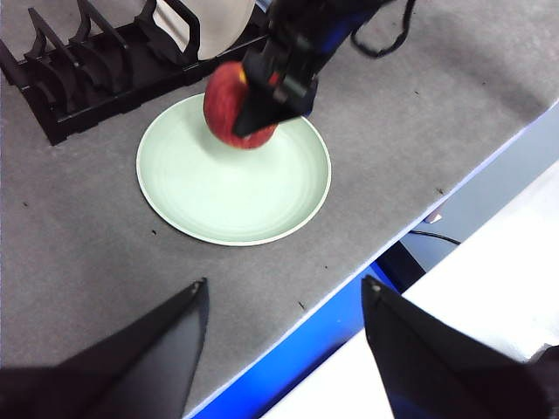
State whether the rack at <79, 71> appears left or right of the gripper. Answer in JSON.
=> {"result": "left"}
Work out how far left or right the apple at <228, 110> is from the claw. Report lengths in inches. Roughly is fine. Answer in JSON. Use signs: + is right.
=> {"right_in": -2}
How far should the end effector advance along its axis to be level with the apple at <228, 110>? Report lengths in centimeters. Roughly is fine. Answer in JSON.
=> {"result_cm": 26}
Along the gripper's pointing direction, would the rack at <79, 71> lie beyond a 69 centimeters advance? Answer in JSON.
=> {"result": false}
